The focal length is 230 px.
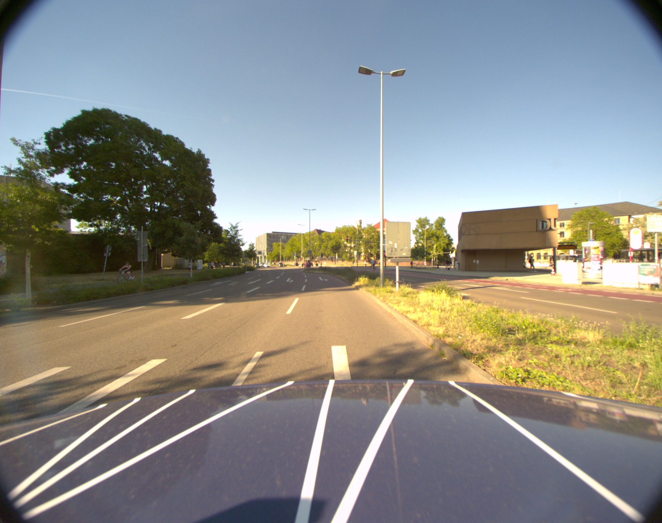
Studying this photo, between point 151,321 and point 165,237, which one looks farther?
point 165,237

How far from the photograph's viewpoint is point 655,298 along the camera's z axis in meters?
9.41

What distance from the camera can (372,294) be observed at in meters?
10.1

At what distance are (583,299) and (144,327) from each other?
15934mm

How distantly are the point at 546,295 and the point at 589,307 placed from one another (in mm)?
3053

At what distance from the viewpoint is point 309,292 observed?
43.0ft

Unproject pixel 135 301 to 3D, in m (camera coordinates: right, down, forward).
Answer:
(-9.59, 1.85, 11.34)

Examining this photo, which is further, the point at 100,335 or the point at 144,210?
the point at 144,210

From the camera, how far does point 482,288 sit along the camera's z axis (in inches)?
547

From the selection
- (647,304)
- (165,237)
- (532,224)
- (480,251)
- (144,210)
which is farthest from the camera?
(480,251)

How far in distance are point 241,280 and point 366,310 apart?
1881 cm

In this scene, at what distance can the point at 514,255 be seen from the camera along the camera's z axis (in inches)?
1189

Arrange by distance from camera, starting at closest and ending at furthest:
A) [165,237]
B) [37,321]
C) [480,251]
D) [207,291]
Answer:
1. [37,321]
2. [207,291]
3. [165,237]
4. [480,251]

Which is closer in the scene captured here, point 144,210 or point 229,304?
point 229,304

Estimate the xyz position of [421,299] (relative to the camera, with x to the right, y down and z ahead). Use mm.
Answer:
(3418, 1374, 8919)

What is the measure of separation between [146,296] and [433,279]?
21.1m

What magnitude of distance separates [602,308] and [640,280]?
5.72m

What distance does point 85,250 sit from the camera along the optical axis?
96.3 feet

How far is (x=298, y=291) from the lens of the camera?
1342 centimetres

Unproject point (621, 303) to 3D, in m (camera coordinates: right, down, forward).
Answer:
(10.76, 1.47, 8.66)

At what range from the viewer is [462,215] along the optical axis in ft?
101

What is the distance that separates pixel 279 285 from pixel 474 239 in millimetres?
24687

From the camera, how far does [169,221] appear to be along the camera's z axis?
24.7 meters
